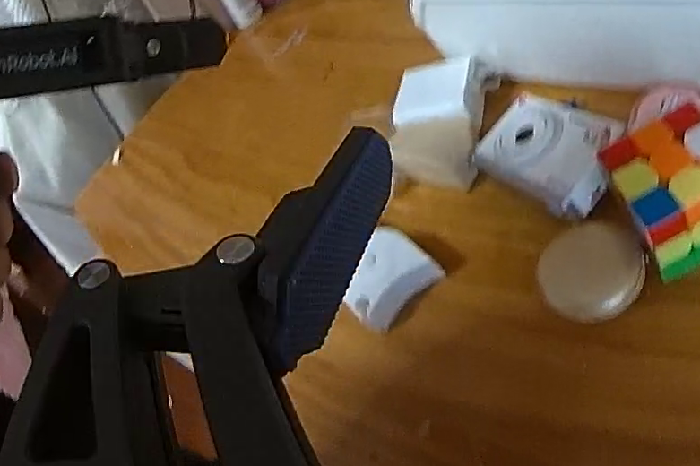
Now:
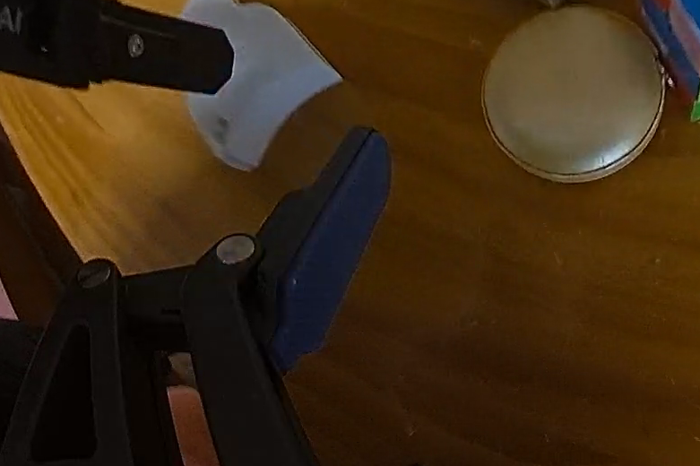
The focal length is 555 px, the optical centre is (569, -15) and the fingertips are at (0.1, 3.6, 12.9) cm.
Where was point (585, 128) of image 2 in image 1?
[599, 291]
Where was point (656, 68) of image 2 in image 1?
[640, 253]
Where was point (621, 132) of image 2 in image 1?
[621, 292]
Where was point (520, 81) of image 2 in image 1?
[558, 267]
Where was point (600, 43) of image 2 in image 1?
[605, 241]
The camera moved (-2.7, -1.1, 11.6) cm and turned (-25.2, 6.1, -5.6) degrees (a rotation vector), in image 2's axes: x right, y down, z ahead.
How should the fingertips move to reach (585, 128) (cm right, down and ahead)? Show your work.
Match in image 1: (599, 291)
Lens distortion: too large to triangulate
Depth: about 14.7 cm
Right of the camera = (x - centre x) * depth / focal length = (585 - 569) * 14.7 / 555 = 0.4 cm
Down from the camera = (y - centre y) * depth / focal length = (128 - (-15)) * 14.7 / 555 = 3.8 cm
From the fingertips = (right, down, depth) - fingertips = (0.4, 3.8, 14.7) - (0.1, 3.6, 12.9) = (0.3, 0.2, 1.8) cm
Between the fingers? no
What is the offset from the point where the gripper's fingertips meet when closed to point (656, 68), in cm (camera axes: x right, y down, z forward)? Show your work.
Match in image 1: (640, 253)
Lens distortion: significant, but it mostly cancels in the depth
Without the rotation = (640, 253) rotated by (25.2, -6.1, 5.6) degrees = (563, -8)
Parallax in x = 563 - 656 = -93 px
Pixels from centre = 563 - 569 = -6 px
Depth = (focal length * move right - pixels from centre * move ahead) / parallax = (555 * (-2.7) - (-6) * 11.6) / (-93) = (-1498.5 - (-69.6)) / (-93) = -1428.9 / (-93) = 15.4 cm
Right of the camera = (x - centre x) * depth / focal length = (656 - 569) * 15.4 / 555 = 2.4 cm
Down from the camera = (y - centre y) * depth / focal length = (68 - (-15)) * 15.4 / 555 = 2.3 cm
From the fingertips = (right, down, depth) - fingertips = (2.4, 2.3, 15.4) - (0.1, 3.6, 12.9) = (2.3, -1.3, 2.5) cm
Between the fingers? no
